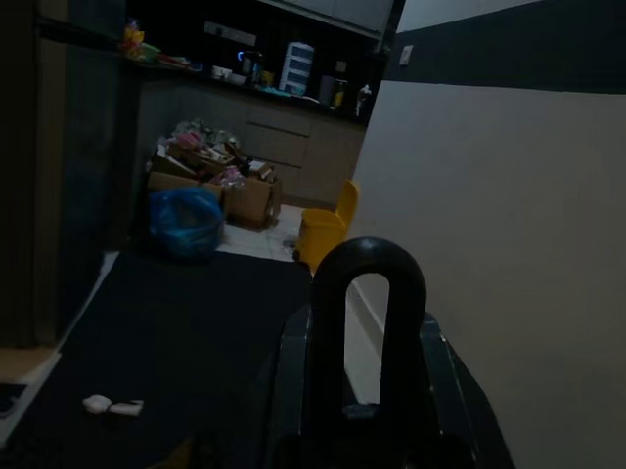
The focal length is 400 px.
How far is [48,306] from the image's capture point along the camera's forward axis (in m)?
1.02

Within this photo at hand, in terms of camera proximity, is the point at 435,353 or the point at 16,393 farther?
the point at 16,393

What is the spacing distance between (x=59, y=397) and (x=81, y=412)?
0.08m

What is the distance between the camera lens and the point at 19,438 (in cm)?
84.3

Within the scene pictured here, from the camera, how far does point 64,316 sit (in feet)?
3.64

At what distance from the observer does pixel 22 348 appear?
105.8 cm

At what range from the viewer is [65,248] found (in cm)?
102.7

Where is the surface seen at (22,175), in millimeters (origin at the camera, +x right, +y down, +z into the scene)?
(-666, -129, 891)

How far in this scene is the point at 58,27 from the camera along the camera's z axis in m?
0.83

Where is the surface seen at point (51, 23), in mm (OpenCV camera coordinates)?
(-546, -432, 811)

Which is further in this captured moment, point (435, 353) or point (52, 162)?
point (52, 162)

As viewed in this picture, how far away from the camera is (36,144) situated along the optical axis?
0.87 metres

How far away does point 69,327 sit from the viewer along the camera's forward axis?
1.18 m

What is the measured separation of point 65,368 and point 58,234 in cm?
36.5

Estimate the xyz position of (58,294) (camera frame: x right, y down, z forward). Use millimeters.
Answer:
(-679, 167, 1034)

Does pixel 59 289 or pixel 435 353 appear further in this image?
pixel 59 289

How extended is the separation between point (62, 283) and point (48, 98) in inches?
19.02

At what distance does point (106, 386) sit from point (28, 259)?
37.6 centimetres

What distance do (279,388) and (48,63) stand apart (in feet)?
3.32

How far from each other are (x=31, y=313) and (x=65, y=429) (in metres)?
0.32

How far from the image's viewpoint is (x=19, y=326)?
102.4cm
